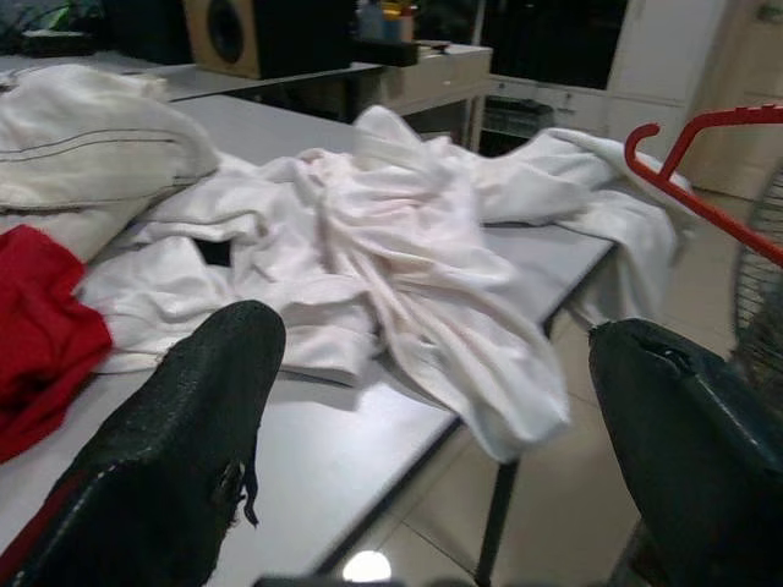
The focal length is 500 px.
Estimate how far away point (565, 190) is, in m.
0.41
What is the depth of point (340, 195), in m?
0.32
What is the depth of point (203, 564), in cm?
6.8
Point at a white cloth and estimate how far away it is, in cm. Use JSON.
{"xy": [93, 146], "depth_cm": 30.0}
